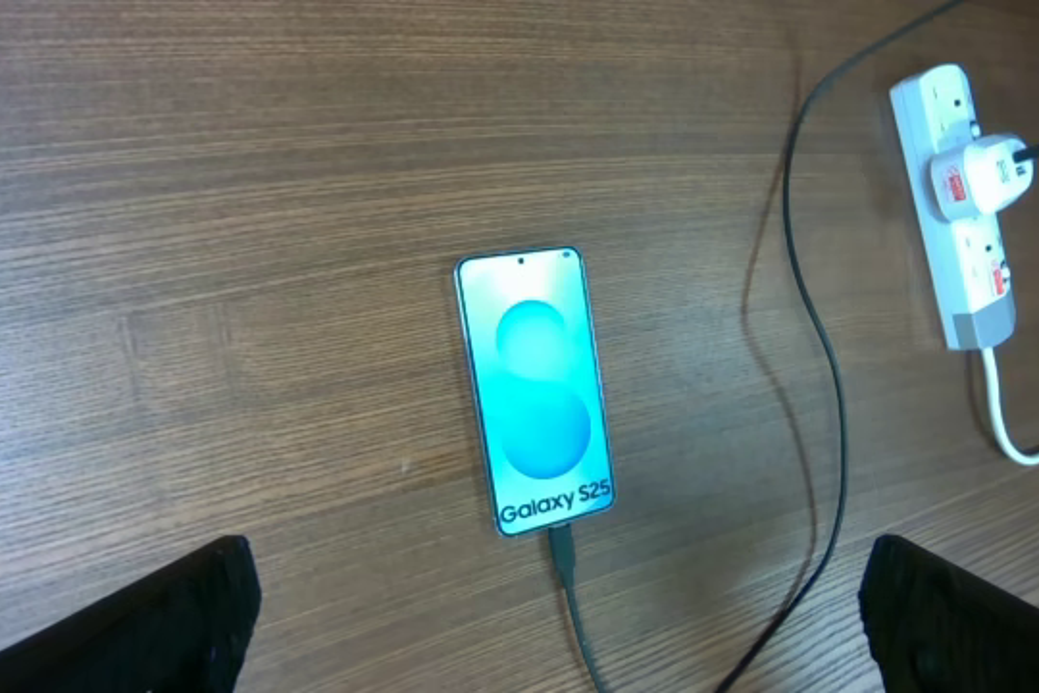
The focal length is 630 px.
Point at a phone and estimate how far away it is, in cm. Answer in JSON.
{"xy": [522, 295], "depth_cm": 32.5}
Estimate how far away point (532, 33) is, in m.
0.34
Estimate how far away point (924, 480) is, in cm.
46.7
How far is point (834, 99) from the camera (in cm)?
42.9
